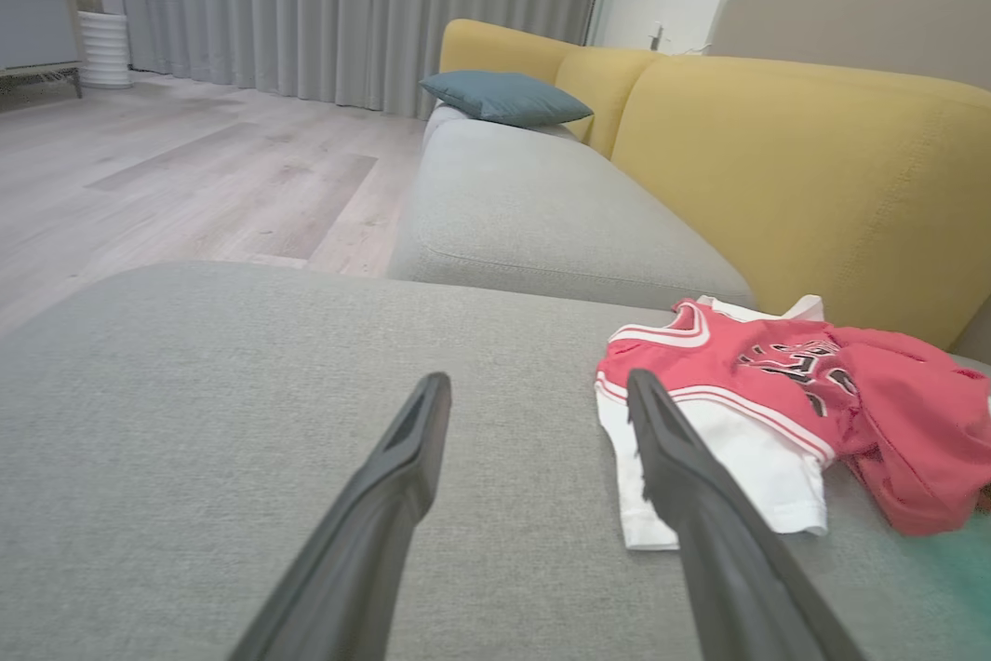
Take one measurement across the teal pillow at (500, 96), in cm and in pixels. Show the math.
True size ≈ 63.5 cm
Edge pixels: (422, 85), (591, 110)
Size in the image = sqrt((591 - 422)^2 + (110 - 85)^2) = 171 px
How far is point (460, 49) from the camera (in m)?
2.470
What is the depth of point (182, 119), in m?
2.089
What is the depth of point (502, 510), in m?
0.224
